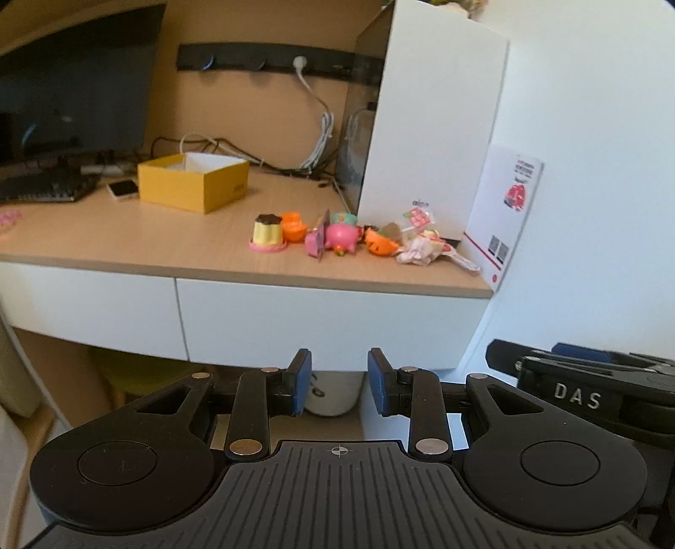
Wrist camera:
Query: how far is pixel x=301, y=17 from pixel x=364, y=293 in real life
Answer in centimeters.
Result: 79.6
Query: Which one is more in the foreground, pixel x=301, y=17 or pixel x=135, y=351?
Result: pixel x=135, y=351
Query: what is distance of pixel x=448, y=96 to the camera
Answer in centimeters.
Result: 43.1
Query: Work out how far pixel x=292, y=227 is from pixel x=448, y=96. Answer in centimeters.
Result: 33.6
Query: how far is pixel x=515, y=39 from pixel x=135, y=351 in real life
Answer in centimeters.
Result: 84.4
